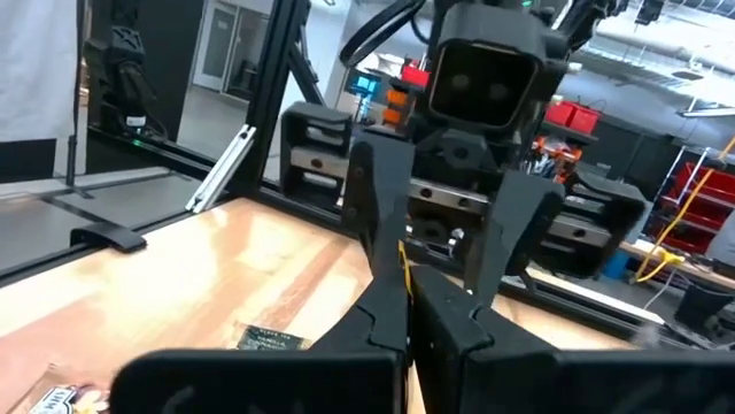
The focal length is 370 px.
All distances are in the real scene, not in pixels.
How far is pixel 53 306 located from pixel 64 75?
2.375m

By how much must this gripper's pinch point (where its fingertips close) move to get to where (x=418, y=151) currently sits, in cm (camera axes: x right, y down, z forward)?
(1.6, -5.0, 9.2)

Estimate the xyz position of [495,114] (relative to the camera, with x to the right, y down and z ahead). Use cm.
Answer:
(6.6, -4.9, 19.2)

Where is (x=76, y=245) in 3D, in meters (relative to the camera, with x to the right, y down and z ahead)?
(-0.262, 0.032, 0.330)

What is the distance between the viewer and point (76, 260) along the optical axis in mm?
308

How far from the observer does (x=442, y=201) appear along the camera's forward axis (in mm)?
203

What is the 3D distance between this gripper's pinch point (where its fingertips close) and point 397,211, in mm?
58

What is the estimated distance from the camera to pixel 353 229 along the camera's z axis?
0.665 feet

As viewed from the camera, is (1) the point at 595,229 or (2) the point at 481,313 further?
(1) the point at 595,229

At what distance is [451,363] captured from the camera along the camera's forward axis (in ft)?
0.216

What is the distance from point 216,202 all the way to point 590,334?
1.776 feet

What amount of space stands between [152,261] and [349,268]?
214 millimetres

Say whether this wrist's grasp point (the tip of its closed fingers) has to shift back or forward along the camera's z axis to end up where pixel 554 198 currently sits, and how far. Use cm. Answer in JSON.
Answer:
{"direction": "forward", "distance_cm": 6.4}

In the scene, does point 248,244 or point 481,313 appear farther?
point 248,244

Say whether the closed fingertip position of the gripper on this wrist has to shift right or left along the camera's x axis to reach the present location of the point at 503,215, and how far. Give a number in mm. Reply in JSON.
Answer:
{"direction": "right", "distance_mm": 51}

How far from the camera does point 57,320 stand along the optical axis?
247 millimetres

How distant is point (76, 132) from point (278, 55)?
7.735 feet

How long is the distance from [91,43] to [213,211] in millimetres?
327

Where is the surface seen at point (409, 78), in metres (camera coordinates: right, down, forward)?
(0.234, -0.753, 2.144)

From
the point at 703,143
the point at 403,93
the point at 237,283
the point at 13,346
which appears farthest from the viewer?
the point at 703,143

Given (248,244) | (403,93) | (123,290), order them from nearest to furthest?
(123,290) → (248,244) → (403,93)

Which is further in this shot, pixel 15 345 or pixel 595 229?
pixel 15 345

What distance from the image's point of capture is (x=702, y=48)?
3388mm

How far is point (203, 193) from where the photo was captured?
485 millimetres

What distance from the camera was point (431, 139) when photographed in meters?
0.201

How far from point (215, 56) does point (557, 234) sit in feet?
16.527

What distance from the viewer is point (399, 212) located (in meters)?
0.164
